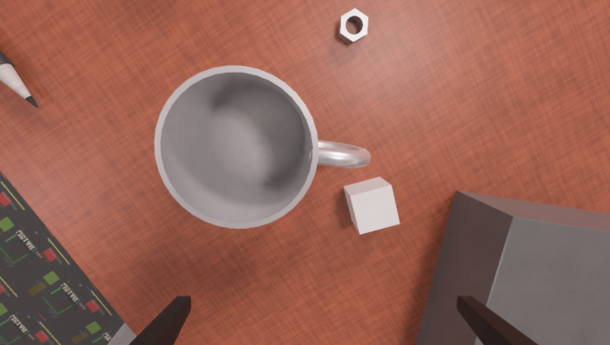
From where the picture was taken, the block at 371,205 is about 23.3cm away.
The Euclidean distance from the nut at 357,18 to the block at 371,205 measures 13.6cm.
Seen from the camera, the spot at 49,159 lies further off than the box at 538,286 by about 3.8cm.
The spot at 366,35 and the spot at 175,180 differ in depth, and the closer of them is the spot at 175,180.
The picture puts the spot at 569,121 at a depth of 26.0cm.
